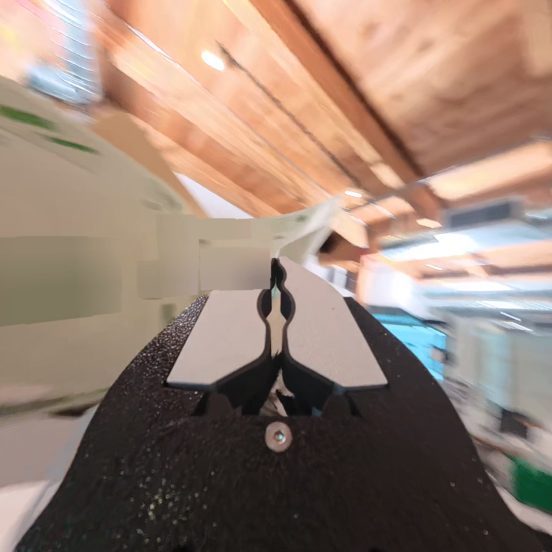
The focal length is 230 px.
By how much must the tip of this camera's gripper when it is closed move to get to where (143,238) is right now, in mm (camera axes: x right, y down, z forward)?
(-108, -21, 44)

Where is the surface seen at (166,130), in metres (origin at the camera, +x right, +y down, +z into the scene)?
(-1.635, -2.177, 3.462)

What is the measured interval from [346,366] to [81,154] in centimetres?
20.5

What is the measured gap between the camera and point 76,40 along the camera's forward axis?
1.747 metres

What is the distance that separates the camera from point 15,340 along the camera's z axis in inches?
4.48

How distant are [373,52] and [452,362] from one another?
17.527ft

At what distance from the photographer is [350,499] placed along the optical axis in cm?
4.1

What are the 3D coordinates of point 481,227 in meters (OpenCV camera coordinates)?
(2.110, -0.500, 2.376)

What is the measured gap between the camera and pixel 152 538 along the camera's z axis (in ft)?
0.122

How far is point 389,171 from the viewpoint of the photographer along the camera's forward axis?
2.665 meters

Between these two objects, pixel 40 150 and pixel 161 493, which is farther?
pixel 40 150

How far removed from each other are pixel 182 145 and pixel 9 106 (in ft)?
14.004

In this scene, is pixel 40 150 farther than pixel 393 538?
Yes

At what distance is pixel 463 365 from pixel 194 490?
632.6 cm

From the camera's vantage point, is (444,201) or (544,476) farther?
(444,201)

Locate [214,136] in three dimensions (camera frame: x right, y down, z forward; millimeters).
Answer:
(-772, -1740, 2899)

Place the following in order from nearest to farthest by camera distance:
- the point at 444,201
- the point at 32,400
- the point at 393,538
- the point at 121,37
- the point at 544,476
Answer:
the point at 393,538
the point at 32,400
the point at 544,476
the point at 121,37
the point at 444,201

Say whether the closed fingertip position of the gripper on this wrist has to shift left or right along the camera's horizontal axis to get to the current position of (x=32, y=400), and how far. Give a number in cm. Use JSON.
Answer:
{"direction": "left", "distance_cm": 12.0}

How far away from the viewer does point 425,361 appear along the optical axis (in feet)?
15.422

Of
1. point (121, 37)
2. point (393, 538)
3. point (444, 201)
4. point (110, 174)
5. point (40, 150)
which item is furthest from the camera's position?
point (444, 201)

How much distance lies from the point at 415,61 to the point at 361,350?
9.405 ft

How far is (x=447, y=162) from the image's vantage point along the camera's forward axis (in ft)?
8.948

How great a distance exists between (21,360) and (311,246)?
0.602ft

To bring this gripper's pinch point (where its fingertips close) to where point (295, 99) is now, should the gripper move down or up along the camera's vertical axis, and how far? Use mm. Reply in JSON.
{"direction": "up", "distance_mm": 1908}

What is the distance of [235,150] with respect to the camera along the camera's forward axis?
10.351 feet

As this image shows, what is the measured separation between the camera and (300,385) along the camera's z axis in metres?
0.072

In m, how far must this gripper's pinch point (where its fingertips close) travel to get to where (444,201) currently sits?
4.075
